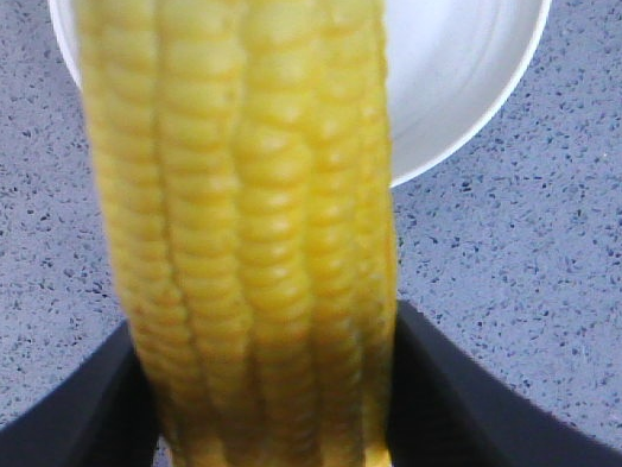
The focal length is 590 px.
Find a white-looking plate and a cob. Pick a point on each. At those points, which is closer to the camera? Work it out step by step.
White-looking plate: pixel (490, 79), depth ~ 22.7 cm
Cob: pixel (248, 199), depth ~ 7.6 cm
Compare the depths: 7.6 < 22.7
Answer: cob
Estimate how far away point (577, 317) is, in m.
0.23
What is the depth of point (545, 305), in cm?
23.7
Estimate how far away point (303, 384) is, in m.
0.09
